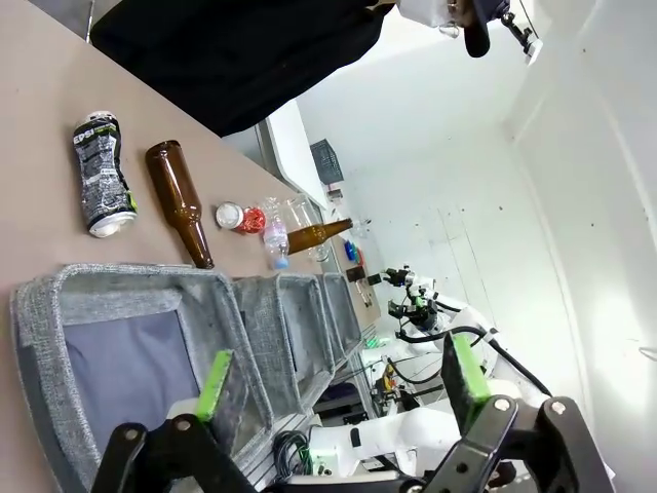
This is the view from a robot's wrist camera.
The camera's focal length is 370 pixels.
Out of the spot at x=115, y=103 and the spot at x=500, y=108, which is closer in?
A) the spot at x=115, y=103
B) the spot at x=500, y=108
Answer: A
Out of the spot at x=406, y=42 and the spot at x=381, y=254, which is closer in?
A) the spot at x=406, y=42
B) the spot at x=381, y=254
Answer: A
Out of the spot at x=313, y=317 and the spot at x=66, y=401, which is closer in?
A) the spot at x=313, y=317
B) the spot at x=66, y=401
Answer: B
